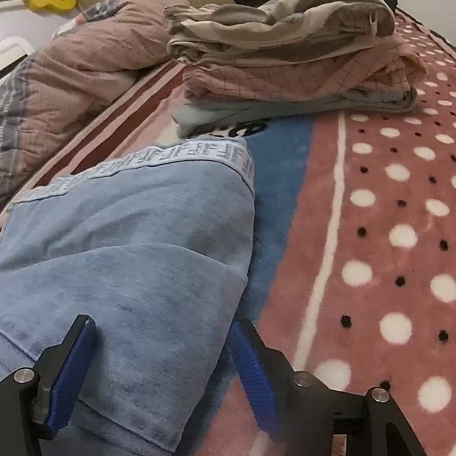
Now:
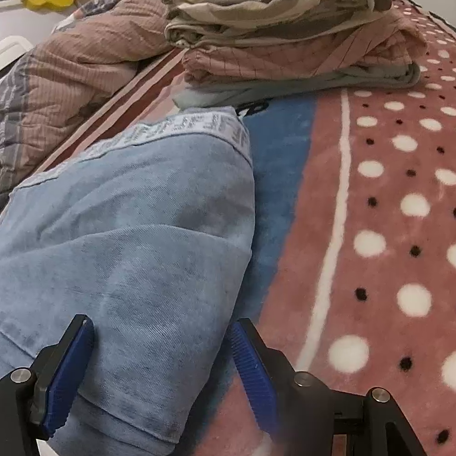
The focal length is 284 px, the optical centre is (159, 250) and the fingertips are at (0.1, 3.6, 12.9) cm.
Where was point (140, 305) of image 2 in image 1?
[152, 321]
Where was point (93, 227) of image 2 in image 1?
[106, 243]
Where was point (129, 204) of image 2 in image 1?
[145, 223]
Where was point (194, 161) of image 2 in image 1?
[208, 188]
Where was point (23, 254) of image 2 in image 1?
[29, 266]
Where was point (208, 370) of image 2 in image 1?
[204, 387]
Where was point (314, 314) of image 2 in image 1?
[301, 338]
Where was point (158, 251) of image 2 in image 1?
[171, 270]
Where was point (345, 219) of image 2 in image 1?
[335, 249]
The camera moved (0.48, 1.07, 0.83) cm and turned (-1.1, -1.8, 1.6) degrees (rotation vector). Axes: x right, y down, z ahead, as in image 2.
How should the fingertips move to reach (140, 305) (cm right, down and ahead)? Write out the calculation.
Same point in image 1: (152, 321)
Lens distortion: too large to triangulate
Depth by eye ≈ 11.3 cm
Right of the camera = (x − centre x) × depth ÷ focal length = (140 − 159) × 11.3 ÷ 284 = -0.8 cm
Down from the camera = (y − centre y) × depth ÷ focal length = (305 − 250) × 11.3 ÷ 284 = 2.2 cm
From the fingertips = (right, down, depth) − fingertips = (-0.8, 2.2, 11.3) − (0.1, 3.6, 12.9) = (-0.9, -1.4, -1.6) cm
Would closing now pinch that exact spot? maybe
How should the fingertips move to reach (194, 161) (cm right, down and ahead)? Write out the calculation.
Same point in image 1: (208, 188)
Lens distortion: too large to triangulate
Depth by eye ≈ 14.2 cm
Right of the camera ≈ 1.8 cm
Down from the camera ≈ -4.6 cm
From the fingertips = (right, down, depth) − fingertips = (1.8, -4.6, 14.2) − (0.1, 3.6, 12.9) = (1.7, -8.2, 1.3) cm
Would closing now pinch that exact spot? no
